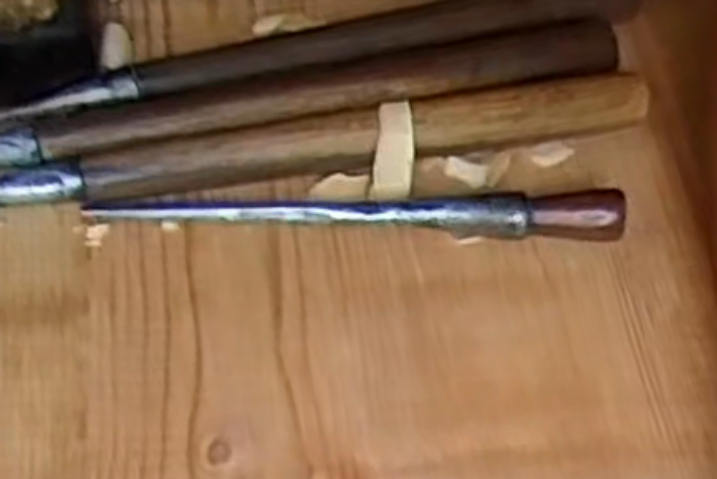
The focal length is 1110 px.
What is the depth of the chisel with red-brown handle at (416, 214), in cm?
30.4
